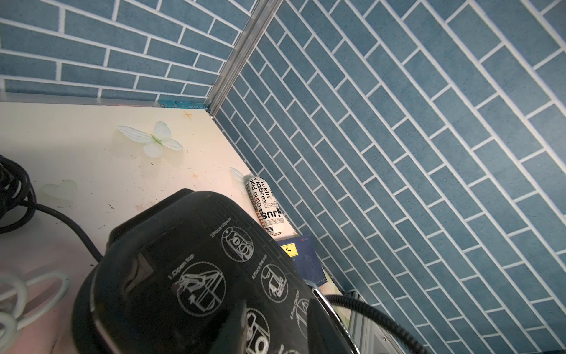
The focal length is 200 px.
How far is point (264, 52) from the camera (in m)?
0.525
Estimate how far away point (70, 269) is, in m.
0.236
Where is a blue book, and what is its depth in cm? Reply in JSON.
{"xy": [297, 246], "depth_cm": 53.0}
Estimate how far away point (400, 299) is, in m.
0.570
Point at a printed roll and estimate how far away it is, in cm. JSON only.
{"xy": [270, 214], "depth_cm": 49.0}
